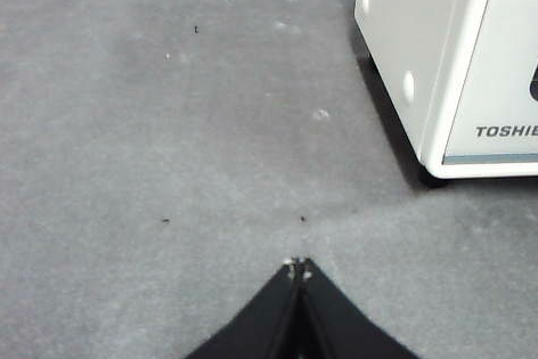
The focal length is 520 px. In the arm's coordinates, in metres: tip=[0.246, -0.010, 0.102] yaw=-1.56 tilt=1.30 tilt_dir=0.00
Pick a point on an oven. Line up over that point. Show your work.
Oven: at (519, 47)
Going straight down, the gripper lands: below the picture
Offset right in the picture ≈ 0.093 m
Offset up in the picture ≈ 0.130 m
Picture right, in the arm's axes = (cos(yaw), sin(yaw)) = (cos(-1.56), sin(-1.56)) = (0.011, -1.000)
Picture up, in the arm's axes = (-sin(yaw), cos(yaw)) = (1.000, 0.011)
Move = offset right × picture right + offset up × picture up = 0.093 × (0.011, -1.000) + 0.130 × (1.000, 0.011) = (0.131, -0.092) m
Goal = tip + move = (0.246, -0.010) + (0.131, -0.092) = (0.377, -0.102) m
Distance to move = √(0.131² + (-0.092)²) = 0.160 m
Already lined up (within 0.02 m)? 0.160 ≥ 0.02, so no
